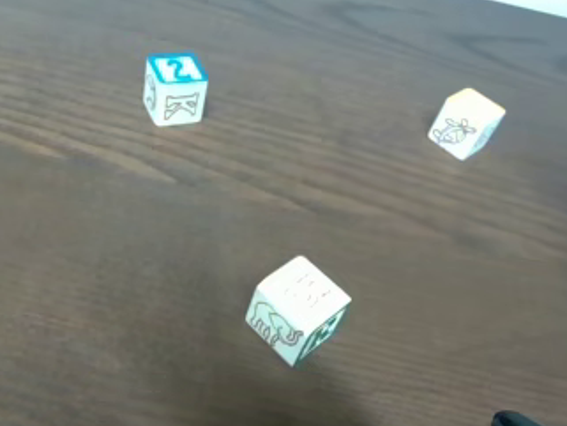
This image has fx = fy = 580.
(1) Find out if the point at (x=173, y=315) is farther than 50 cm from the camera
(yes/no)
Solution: No
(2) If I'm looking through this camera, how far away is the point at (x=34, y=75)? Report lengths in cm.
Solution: 34.5 cm
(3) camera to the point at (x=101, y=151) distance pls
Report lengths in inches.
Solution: 12.3 in
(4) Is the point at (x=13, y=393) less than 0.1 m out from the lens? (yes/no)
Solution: No
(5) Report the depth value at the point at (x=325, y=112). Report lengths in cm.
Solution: 39.2 cm
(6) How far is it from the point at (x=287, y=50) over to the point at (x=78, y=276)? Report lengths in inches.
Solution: 10.0 in
